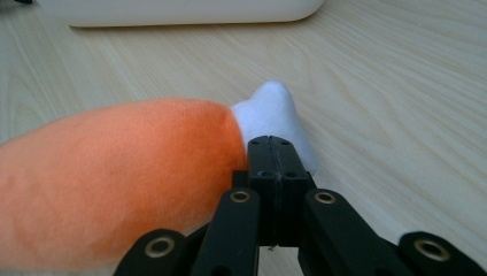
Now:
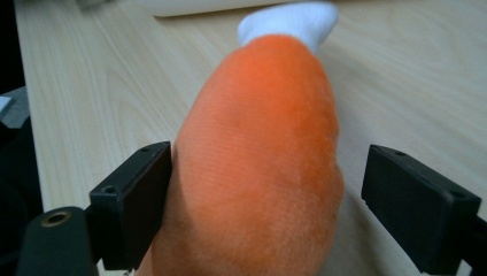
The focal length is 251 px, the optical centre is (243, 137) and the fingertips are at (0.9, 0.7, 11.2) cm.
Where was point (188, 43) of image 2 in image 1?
[98, 53]
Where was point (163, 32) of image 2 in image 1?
[76, 41]
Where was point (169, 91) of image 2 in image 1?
[71, 96]
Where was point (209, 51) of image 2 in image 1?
[116, 61]
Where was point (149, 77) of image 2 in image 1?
[54, 83]
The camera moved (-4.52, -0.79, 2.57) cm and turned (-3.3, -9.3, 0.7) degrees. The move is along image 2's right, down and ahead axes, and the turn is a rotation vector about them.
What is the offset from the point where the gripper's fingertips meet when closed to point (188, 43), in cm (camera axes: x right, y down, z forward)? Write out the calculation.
In image 1: (98, 53)
Lens distortion: small
Without the rotation = (98, 53) rotated by (3.3, 9.3, -0.7) degrees = (145, 45)
Shift in x = 145 − 188 = -43 px
Pixels from centre = 145 − 243 = -98 px
Depth = (focal length × move right − pixels from centre × move ahead) / shift = (251 × (-4.52) − (-98) × 2.57) / (-43) = (-1134.52 − (-251.86)) / (-43) = -882.66 / (-43) = 20.5 cm
Right of the camera = (x − centre x) × depth / focal length = (188 − 243) × 20.5 / 251 = -4.5 cm
Down from the camera = (y − centre y) × depth / focal length = (43 − 137) × 20.5 / 251 = -7.7 cm
Offset = (right, down, depth) − fingertips = (-4.5, -7.7, 20.5) − (0.9, 0.7, 11.2) = (-5.4, -8.4, 9.3) cm
Would the fingertips close on that exact spot? no
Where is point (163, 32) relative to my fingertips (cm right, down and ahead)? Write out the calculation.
In image 1: (76, 41)
Lens distortion: small
Without the rotation = (76, 41) rotated by (3.3, 9.3, -0.7) degrees = (125, 35)
Shift in x = 125 − 163 = -38 px
Pixels from centre = 125 − 243 = -118 px
Depth = (focal length × move right − pixels from centre × move ahead) / shift = (251 × (-4.52) − (-118) × 2.57) / (-38) = (-1134.52 − (-303.26)) / (-38) = -831.26 / (-38) = 21.9 cm
Right of the camera = (x − centre x) × depth / focal length = (163 − 243) × 21.9 / 251 = -7.0 cm
Down from the camera = (y − centre y) × depth / focal length = (32 − 137) × 21.9 / 251 = -9.2 cm
Offset = (right, down, depth) − fingertips = (-7.0, -9.2, 21.9) − (0.9, 0.7, 11.2) = (-7.9, -9.9, 10.7) cm
Would the fingertips close on that exact spot? no
